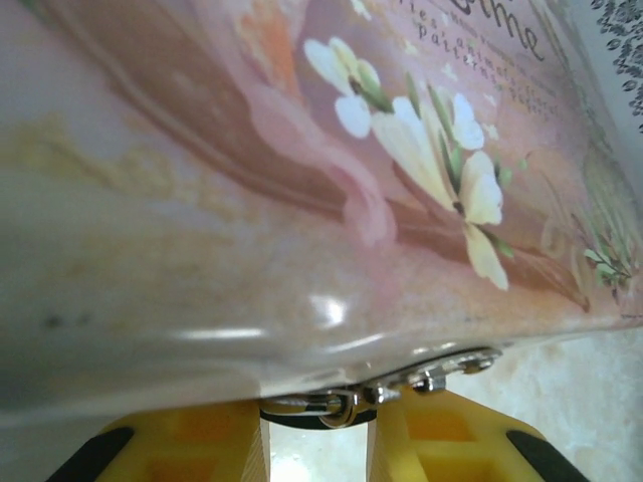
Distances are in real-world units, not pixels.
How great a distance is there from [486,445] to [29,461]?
9.7 centimetres

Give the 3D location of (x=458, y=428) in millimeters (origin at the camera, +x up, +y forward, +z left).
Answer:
(-32, 69, -25)

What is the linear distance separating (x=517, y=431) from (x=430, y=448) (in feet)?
0.052

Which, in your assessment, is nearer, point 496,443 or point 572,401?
point 496,443

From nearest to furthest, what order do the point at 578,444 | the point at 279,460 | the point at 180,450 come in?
the point at 180,450, the point at 279,460, the point at 578,444

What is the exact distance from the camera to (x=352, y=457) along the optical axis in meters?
0.144

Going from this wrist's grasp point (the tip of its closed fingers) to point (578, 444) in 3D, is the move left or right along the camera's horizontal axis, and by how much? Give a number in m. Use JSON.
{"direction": "right", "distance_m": 0.173}

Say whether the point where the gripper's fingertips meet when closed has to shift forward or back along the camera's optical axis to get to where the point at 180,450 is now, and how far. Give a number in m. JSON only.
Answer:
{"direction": "back", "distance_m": 0.035}

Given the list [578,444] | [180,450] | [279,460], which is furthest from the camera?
[578,444]

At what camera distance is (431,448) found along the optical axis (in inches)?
2.39

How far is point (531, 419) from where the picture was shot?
9.08 inches

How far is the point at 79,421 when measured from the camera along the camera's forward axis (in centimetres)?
9.6

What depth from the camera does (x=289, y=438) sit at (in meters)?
0.130

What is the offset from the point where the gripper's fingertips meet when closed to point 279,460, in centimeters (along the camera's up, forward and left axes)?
(-3.5, 3.3, 1.2)

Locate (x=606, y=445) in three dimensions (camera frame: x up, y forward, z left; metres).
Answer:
(-0.147, 0.285, -0.213)

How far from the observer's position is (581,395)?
0.281 metres

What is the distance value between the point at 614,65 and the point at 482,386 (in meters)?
0.543

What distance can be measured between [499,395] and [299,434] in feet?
0.445

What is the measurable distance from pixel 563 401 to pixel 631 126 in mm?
450

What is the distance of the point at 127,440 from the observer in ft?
0.200

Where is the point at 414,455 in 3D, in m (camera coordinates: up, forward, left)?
(-0.031, 0.058, -0.015)

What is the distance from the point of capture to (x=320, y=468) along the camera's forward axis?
135 mm

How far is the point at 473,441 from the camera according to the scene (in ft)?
0.203

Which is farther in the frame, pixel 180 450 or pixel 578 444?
pixel 578 444

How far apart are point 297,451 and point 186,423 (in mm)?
73

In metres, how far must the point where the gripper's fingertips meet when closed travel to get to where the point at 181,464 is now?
0.040
